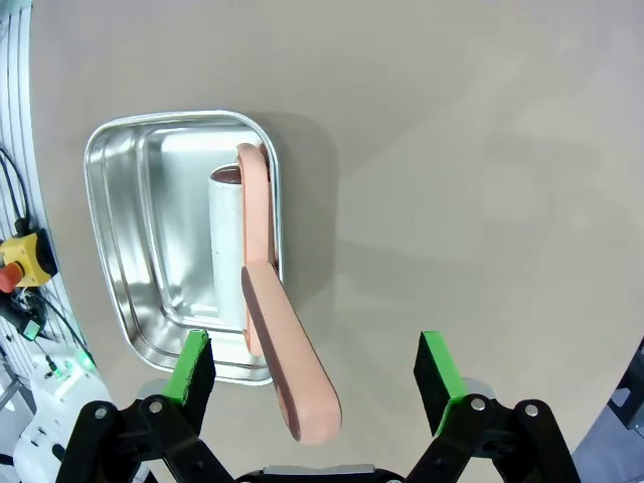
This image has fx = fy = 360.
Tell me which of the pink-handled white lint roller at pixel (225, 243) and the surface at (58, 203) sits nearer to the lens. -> Looks like the pink-handled white lint roller at pixel (225, 243).
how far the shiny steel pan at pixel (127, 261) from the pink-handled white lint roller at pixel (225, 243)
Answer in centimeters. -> approx 9.3 centimeters
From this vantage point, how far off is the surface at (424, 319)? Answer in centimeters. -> 27.3 centimeters from the camera.
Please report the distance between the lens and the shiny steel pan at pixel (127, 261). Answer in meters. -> It's 0.242 meters away.
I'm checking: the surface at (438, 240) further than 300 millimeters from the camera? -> No.
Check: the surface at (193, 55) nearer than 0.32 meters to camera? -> Yes.
